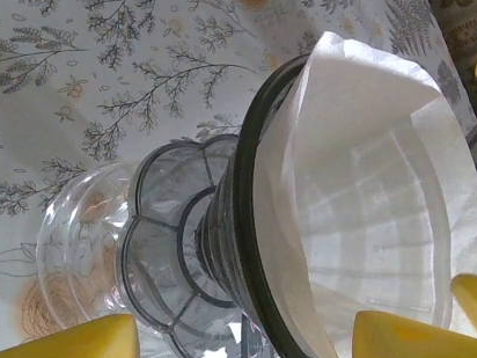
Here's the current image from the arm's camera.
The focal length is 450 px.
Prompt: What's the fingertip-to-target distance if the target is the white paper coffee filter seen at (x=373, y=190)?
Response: approximately 9.4 cm

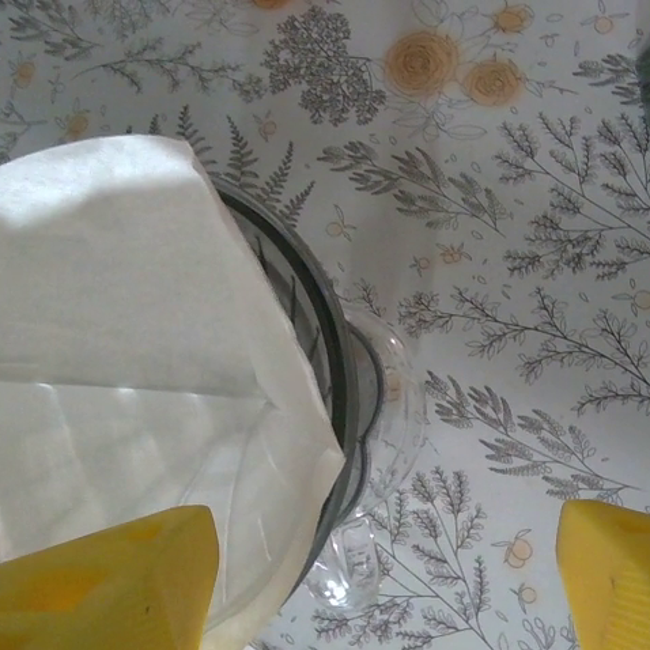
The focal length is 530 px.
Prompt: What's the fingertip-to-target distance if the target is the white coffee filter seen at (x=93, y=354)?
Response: approximately 8.6 cm

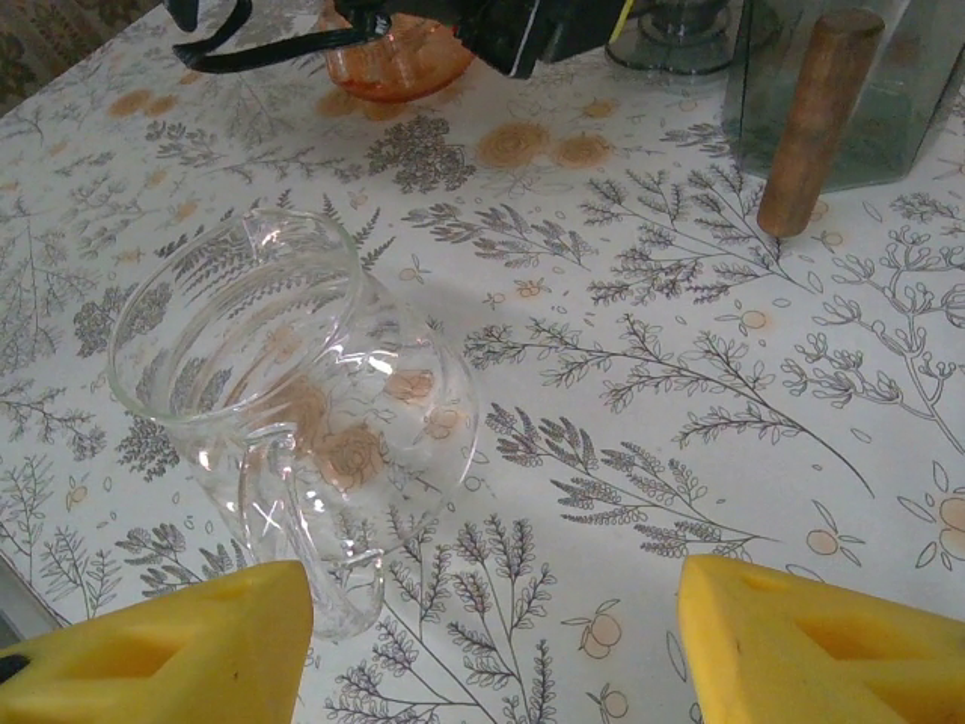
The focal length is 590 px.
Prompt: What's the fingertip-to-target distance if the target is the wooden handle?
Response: approximately 19.0 cm

